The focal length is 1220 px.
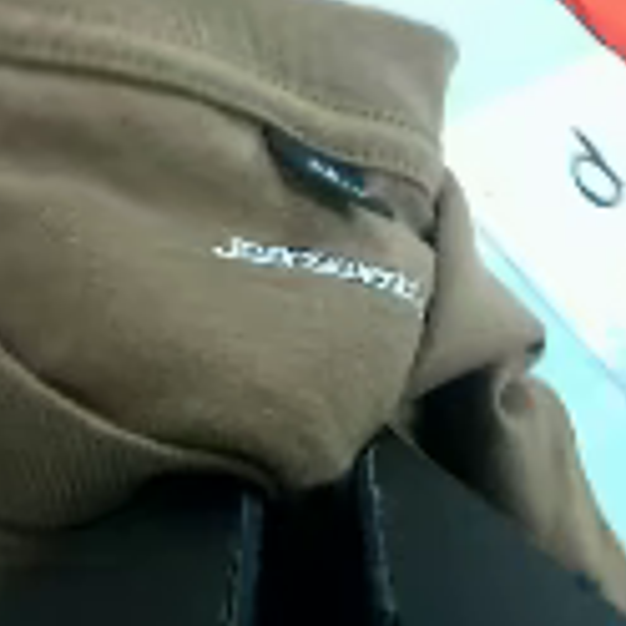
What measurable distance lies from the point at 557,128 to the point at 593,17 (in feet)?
0.666

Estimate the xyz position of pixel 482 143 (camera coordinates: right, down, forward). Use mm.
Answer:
(138, -138, 986)

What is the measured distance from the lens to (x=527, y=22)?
3.710 feet

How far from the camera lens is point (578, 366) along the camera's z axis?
2.924ft

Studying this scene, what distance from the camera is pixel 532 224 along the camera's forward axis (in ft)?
3.145

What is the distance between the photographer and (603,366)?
0.906m

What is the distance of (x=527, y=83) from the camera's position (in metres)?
1.072

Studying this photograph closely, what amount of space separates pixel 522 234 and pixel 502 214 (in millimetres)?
22

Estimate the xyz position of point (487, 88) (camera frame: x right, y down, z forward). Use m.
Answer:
(0.150, -0.193, 1.036)

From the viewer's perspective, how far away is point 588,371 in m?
0.895

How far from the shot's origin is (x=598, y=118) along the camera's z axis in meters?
1.099

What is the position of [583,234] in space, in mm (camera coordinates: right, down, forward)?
(220, -64, 985)

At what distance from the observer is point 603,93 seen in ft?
3.695

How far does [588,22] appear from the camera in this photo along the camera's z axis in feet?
3.889
